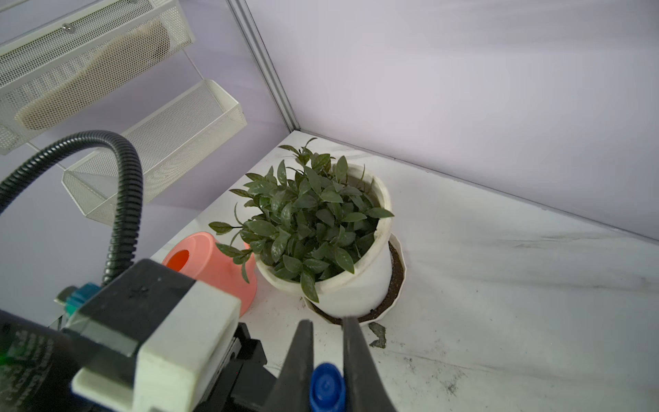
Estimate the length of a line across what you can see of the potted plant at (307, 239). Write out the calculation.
Real span ≈ 13.3 cm
Endpoints: (281, 289), (348, 164)
Apparent span = √((348 − 281)² + (289 − 164)²) = 142 px
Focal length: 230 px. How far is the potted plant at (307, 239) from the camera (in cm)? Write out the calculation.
Distance = focal length × real span ÷ apparent span = 230 × 13.3 ÷ 142 = 21.5 cm
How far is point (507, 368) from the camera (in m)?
0.24
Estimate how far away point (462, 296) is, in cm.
29.3
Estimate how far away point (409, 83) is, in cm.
37.9
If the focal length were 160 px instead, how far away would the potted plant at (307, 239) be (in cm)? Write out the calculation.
Distance = focal length × real span ÷ apparent span = 160 × 13.3 ÷ 142 = 15.0 cm
